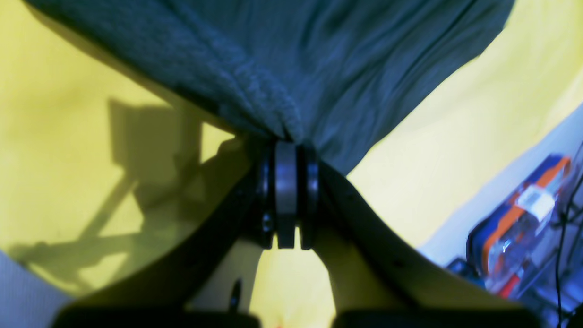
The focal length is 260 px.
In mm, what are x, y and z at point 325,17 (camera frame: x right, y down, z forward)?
(17, -71, 127)

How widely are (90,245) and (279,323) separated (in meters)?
0.19

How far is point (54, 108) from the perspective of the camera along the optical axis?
106 millimetres

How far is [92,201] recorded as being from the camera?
128mm

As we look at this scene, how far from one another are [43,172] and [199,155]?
0.219ft

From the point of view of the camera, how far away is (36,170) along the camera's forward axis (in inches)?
4.41

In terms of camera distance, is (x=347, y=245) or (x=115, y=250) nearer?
(x=347, y=245)

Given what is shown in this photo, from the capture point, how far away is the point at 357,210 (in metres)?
0.08

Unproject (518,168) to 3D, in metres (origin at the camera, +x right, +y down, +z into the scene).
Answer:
(0.312, 0.006, 0.353)

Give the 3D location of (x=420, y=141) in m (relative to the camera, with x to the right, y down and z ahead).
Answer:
(0.115, -0.020, 0.229)

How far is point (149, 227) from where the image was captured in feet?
0.48

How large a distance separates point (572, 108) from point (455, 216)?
0.23 m

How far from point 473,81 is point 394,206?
13.1 centimetres

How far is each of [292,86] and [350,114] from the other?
4.3 centimetres

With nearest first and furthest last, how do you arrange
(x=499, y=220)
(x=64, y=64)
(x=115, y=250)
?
(x=64, y=64) < (x=115, y=250) < (x=499, y=220)

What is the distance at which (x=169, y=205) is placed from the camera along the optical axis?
0.485 feet

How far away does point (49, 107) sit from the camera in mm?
105

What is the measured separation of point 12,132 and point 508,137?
0.42 metres

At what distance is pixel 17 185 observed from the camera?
11.1 cm

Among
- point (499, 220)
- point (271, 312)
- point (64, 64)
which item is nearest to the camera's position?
point (64, 64)

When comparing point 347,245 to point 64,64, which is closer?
point 347,245

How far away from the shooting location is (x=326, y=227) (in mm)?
84
